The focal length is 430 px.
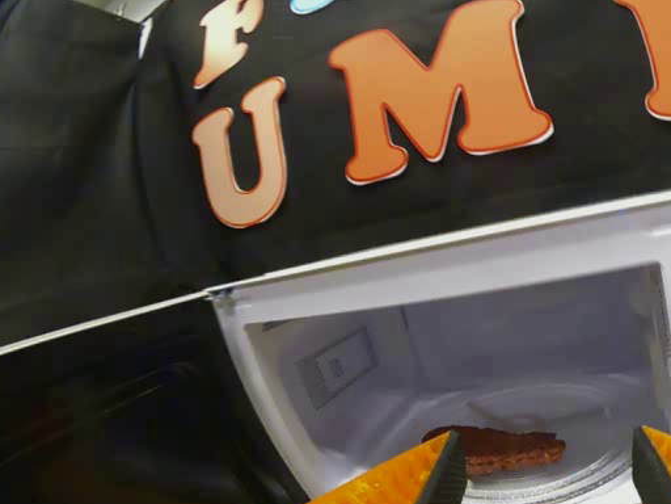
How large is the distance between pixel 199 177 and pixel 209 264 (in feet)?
0.69

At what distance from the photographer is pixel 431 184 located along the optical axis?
2.041 ft

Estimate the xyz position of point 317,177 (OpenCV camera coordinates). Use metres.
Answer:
(-0.037, -0.143, 0.731)

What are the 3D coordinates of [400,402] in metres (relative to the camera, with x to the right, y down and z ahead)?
(0.062, 0.196, 0.456)

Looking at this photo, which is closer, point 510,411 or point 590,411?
point 590,411

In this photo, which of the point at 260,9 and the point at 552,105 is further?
the point at 260,9

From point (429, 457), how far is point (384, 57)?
0.69 meters

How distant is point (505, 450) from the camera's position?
27.5 centimetres

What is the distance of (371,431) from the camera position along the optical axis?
0.40 metres

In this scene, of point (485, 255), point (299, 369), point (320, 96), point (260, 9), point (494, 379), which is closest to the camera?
point (485, 255)

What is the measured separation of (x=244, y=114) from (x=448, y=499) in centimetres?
84.9

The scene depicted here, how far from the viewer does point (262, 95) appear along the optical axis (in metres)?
0.79

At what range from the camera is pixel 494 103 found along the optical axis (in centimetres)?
55.6

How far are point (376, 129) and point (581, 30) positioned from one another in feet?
1.22

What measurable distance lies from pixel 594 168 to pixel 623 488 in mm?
483

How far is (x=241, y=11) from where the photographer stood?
84.7cm

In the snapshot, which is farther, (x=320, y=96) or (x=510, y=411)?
(x=320, y=96)

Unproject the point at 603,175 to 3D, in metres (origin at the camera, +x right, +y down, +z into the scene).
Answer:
(0.365, -0.128, 0.485)

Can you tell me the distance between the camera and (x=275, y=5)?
2.583 ft

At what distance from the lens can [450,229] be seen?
2.016 ft

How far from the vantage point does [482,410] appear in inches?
15.30

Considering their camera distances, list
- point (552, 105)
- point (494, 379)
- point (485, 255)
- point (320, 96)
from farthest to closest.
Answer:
point (320, 96) > point (552, 105) > point (494, 379) > point (485, 255)

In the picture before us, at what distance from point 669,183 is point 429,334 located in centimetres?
41.4
